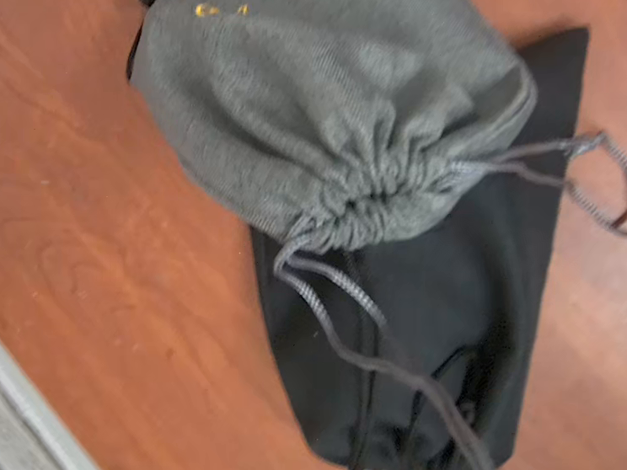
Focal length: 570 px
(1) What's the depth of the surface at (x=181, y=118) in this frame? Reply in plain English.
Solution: Looks like 31.2cm.
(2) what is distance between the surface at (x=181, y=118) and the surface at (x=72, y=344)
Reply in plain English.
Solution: Somewhere around 22.6cm.
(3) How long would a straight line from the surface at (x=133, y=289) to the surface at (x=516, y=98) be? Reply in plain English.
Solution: Around 28.2cm.
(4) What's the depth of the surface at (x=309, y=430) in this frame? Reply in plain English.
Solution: About 38.1cm.
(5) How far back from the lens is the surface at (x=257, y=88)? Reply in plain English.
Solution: 29.6cm, roughly.
